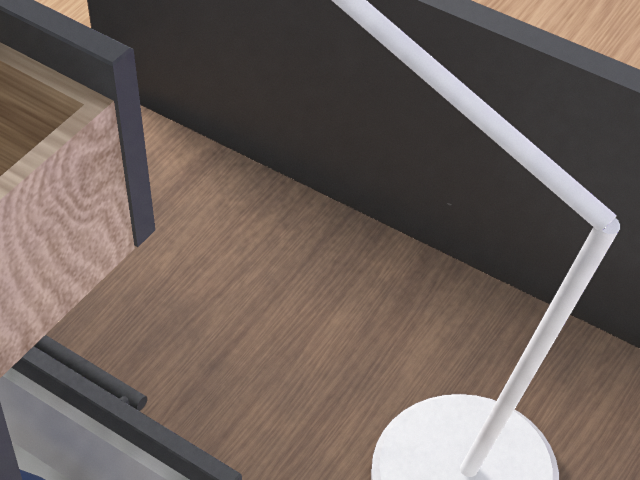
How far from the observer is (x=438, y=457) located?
0.965 meters

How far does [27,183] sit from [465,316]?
1.926ft

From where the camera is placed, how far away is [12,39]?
0.567 meters

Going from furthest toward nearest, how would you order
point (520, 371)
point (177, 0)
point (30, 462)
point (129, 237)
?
1. point (177, 0)
2. point (30, 462)
3. point (520, 371)
4. point (129, 237)

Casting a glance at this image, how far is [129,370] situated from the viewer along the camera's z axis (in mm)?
1034

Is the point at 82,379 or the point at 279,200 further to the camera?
the point at 279,200

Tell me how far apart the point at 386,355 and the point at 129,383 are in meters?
0.186

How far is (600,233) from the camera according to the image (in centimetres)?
71.8

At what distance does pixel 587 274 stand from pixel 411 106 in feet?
1.050

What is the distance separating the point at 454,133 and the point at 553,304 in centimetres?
27.4

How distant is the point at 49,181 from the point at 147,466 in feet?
1.190

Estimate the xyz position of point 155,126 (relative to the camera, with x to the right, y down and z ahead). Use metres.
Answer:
(-0.137, -0.095, 1.199)

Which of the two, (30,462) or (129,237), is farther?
(30,462)

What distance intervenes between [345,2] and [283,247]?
38.7 centimetres

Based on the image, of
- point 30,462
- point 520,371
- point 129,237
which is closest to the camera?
point 129,237

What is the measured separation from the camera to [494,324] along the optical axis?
1063 mm

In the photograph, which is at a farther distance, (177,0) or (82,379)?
(177,0)

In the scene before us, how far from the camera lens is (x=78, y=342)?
1050mm

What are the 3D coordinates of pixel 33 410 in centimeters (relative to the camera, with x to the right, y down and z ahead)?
(-18.3, 10.9, 91.5)

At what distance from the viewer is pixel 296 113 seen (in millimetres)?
1118

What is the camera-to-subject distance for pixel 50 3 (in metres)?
2.509

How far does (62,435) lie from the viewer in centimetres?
91.3

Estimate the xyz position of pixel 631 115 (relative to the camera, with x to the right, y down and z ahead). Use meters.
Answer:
(0.200, -0.080, 0.921)
